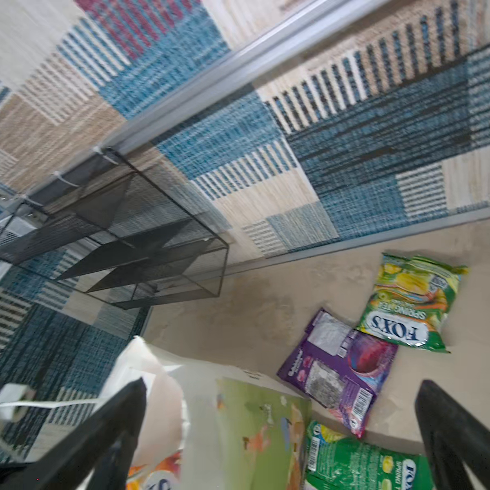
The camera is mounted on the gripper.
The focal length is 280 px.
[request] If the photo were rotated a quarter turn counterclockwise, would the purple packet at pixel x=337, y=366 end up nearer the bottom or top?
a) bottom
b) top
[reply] b)
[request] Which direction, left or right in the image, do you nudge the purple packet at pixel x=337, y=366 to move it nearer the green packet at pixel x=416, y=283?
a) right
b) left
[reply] a)
